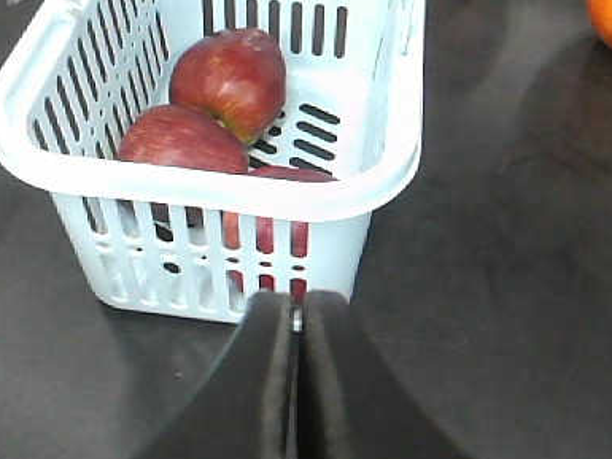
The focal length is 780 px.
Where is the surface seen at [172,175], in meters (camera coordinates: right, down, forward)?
(-0.055, -0.022, 0.328)

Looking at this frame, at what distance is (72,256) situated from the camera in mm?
483

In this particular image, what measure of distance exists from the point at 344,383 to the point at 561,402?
37.3cm

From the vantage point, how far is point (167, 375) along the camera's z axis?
1.427 feet

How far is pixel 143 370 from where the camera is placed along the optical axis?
436 mm

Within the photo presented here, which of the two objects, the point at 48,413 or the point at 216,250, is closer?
the point at 216,250

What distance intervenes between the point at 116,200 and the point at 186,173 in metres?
0.058

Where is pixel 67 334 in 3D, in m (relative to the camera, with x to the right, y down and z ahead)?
(-0.133, 0.058, 0.449)

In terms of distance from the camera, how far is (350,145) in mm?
543

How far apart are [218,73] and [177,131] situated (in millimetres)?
59

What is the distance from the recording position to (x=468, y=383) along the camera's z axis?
0.437m

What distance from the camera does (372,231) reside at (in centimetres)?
49.9

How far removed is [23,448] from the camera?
40.9 cm

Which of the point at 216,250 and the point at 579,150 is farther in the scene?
the point at 579,150

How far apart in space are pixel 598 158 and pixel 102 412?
0.362 meters

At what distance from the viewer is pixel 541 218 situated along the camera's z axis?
511mm

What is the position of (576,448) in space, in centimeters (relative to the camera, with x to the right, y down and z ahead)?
(13.7, 11.1, 41.7)

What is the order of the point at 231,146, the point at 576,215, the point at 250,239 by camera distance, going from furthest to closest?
the point at 576,215
the point at 231,146
the point at 250,239

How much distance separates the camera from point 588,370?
17.48 inches

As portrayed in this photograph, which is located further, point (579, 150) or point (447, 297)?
point (579, 150)

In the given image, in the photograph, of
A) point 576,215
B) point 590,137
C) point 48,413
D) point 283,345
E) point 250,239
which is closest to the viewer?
point 283,345

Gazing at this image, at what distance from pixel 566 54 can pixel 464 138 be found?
0.136m

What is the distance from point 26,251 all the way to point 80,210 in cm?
12.5
